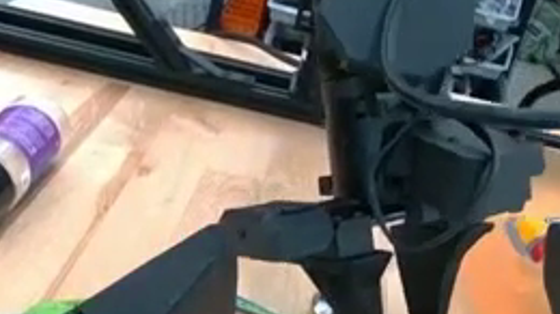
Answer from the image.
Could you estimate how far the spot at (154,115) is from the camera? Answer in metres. 0.61 m or so.
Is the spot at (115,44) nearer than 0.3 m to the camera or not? no
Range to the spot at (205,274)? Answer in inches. Roughly 3 in.
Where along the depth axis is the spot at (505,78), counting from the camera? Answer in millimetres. Maybe 2273 mm.
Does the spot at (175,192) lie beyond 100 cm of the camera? no
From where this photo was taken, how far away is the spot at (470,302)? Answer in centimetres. I'd say 45 cm.
